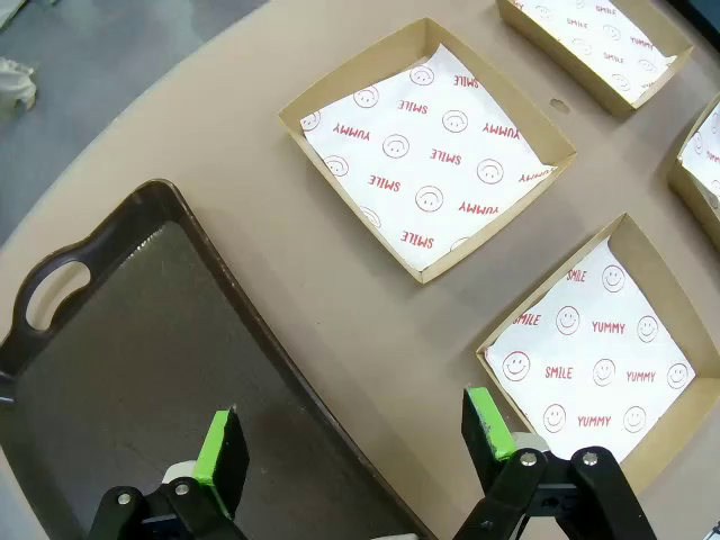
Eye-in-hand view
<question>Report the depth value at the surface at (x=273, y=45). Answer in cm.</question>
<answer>28.9 cm.</answer>
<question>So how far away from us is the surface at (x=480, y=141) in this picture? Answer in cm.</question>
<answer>25.5 cm.</answer>
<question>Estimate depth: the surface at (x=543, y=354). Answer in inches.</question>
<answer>9.1 in.</answer>
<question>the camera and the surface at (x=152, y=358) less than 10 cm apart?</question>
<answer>No.</answer>
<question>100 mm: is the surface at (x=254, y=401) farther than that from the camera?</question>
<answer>Yes.</answer>
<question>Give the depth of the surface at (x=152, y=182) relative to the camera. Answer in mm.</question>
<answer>247 mm.</answer>
